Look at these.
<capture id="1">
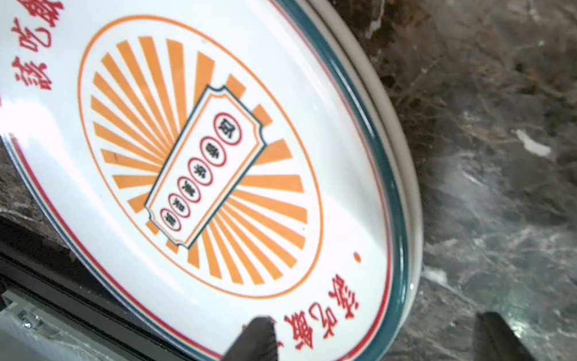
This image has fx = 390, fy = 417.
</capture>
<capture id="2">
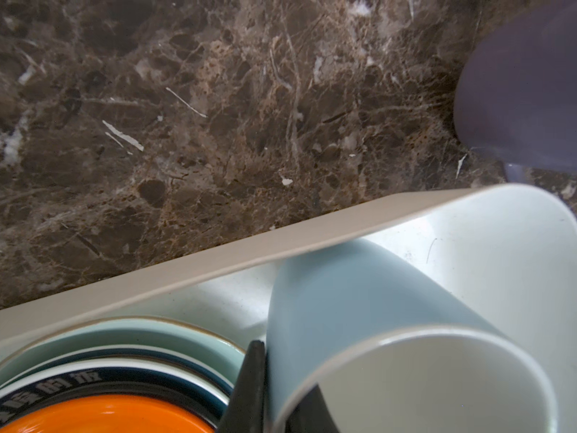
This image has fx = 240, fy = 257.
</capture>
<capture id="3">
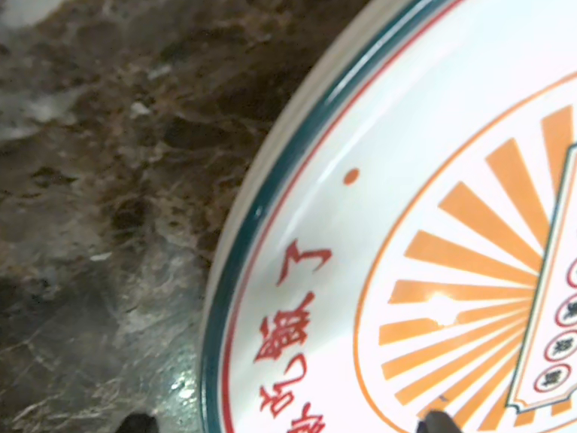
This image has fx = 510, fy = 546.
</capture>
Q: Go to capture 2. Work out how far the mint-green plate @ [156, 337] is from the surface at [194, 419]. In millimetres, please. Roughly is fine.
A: Approx. 44 millimetres
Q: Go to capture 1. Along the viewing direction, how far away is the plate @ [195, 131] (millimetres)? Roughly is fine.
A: Approx. 147 millimetres
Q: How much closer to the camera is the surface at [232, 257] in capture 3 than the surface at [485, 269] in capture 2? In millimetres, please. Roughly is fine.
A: 92 millimetres
